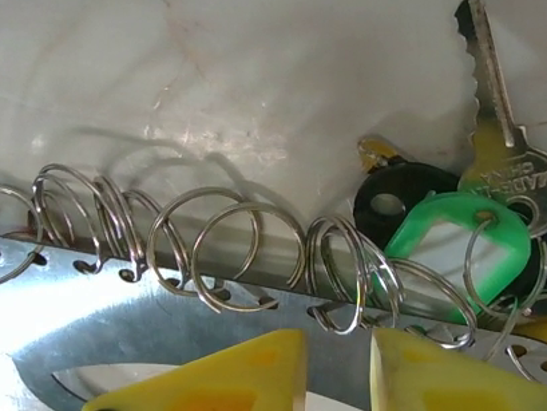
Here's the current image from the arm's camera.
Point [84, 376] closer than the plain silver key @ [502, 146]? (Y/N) N
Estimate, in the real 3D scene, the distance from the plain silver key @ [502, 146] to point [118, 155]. Estimated: 7.5 cm.
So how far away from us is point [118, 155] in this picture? It's about 11.1 cm away.
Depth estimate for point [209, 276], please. It's roughly 11.1 cm from the lens.
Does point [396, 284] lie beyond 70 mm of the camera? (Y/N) Y
